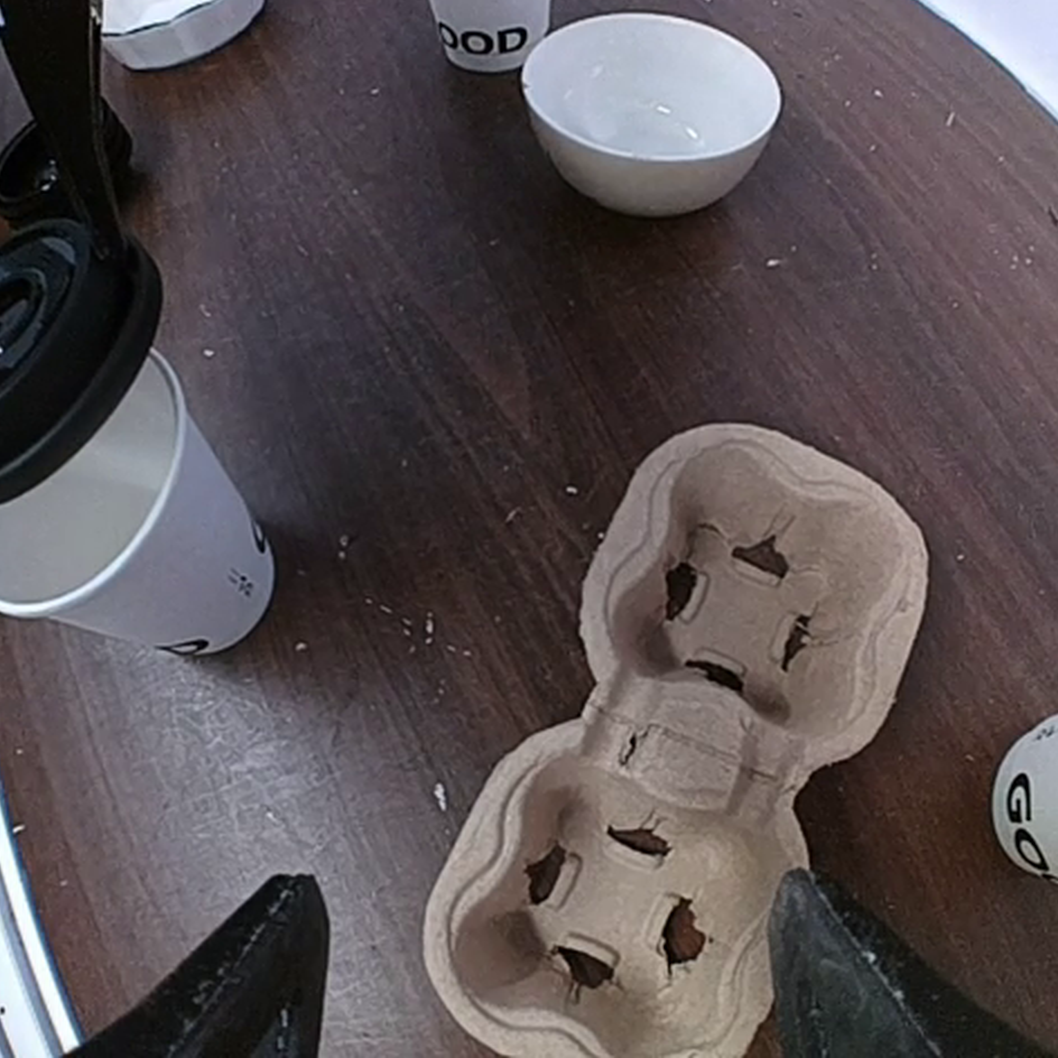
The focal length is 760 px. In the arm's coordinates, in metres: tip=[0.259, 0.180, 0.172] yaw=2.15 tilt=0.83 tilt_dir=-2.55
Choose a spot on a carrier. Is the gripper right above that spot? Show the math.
Carrier: at (727, 722)
Where the gripper would land: (556, 868)
Error right in the image ≈ 0.052 m
Error up in the image ≈ 0.043 m
Image right, in the arm's axes = (cos(yaw), sin(yaw)) = (cos(2.15), sin(2.15)) = (-0.547, 0.837)
Image up, in the arm's axes = (-sin(yaw), cos(yaw)) = (-0.837, -0.547)
Move = error right × image right + error up × image up = 0.052 × (-0.547, 0.837) + 0.043 × (-0.837, -0.547) = (-0.064, 0.020) m
Target = tip + move = (0.259, 0.180) + (-0.064, 0.020) = (0.195, 0.200) m
Distance to move = √((-0.064)² + 0.020²) = 0.067 m
Lined up (within 0.02 m)? 0.067 ≥ 0.02, so no
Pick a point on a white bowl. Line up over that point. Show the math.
White bowl: at (648, 106)
Where the gripper would land: (556, 868)
Error right in the image ≈ 0.054 m
Error up in the image ≈ 0.342 m
Image right, in the arm's axes = (cos(yaw), sin(yaw)) = (cos(2.15), sin(2.15)) = (-0.547, 0.837)
Image up, in the arm's axes = (-sin(yaw), cos(yaw)) = (-0.837, -0.547)
Move = error right × image right + error up × image up = 0.054 × (-0.547, 0.837) + 0.342 × (-0.837, -0.547) = (-0.316, -0.142) m
Target = tip + move = (0.259, 0.180) + (-0.316, -0.142) = (-0.057, 0.038) m
Distance to move = √((-0.316)² + (-0.142)²) = 0.346 m
Lined up to begin with (within 0.02 m)? 0.346 ≥ 0.02, so no
